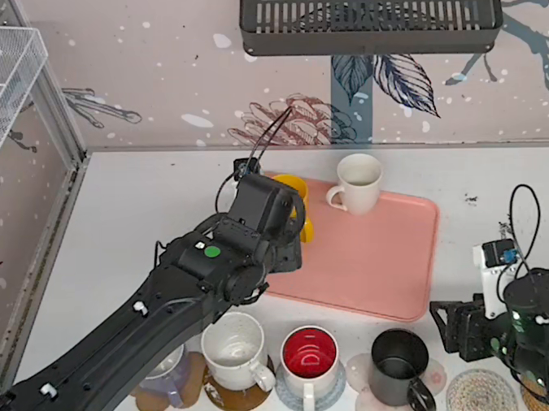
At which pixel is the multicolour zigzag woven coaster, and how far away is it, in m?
(481, 404), 0.882 m
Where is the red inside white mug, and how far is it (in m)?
(310, 356), 0.911 m
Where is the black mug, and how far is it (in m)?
(398, 359), 0.914 m
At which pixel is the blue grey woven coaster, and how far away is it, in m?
(292, 402), 0.885 m
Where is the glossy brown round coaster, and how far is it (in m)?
(228, 400), 0.885 m
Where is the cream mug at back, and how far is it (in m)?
(358, 192), 1.063 m
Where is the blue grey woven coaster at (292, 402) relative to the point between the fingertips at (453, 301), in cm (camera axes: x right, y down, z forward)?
-22.6, 16.3, 7.1
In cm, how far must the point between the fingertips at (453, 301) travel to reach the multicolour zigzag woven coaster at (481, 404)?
18.7
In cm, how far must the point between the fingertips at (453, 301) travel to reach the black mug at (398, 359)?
16.0
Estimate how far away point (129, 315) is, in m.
0.513
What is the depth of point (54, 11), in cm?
102.6
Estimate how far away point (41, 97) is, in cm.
114.3
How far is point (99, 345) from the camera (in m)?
0.485
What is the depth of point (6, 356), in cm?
99.6
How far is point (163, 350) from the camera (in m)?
0.518
